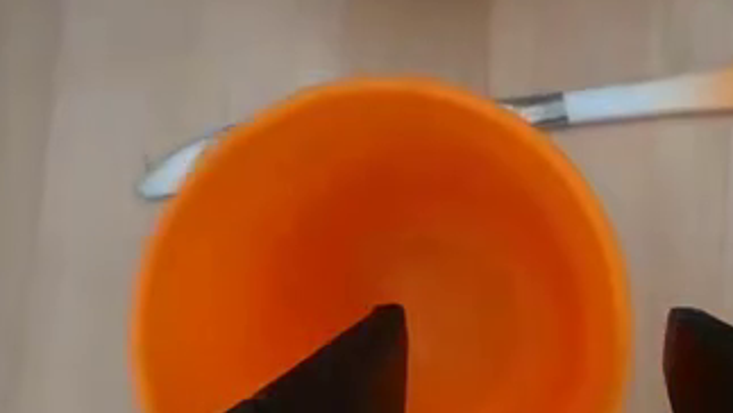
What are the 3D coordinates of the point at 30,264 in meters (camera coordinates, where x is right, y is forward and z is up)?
(-0.102, 0.236, -0.018)

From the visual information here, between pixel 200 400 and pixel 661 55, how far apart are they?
16.1 centimetres

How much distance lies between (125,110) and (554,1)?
138 millimetres

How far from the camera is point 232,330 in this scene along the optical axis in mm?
148

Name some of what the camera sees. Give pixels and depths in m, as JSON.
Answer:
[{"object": "bright orange plastic mug", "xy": [475, 300], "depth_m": 0.201}]

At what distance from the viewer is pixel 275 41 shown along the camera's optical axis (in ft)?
0.77

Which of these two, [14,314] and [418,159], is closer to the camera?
[418,159]

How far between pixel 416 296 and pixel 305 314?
1.66 inches

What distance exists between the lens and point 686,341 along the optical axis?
0.298 feet

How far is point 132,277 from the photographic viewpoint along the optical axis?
0.23m

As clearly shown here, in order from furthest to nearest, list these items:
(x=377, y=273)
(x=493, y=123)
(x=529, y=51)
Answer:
(x=529, y=51), (x=377, y=273), (x=493, y=123)

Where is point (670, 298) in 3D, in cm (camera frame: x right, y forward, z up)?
(8.5, 19.8, -2.6)

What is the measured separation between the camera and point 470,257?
19.9 centimetres

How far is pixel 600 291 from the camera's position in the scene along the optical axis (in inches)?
4.82

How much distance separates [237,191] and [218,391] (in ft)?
0.12

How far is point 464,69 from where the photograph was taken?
22.2 centimetres

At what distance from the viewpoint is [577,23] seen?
8.59 inches

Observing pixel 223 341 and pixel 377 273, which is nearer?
pixel 223 341
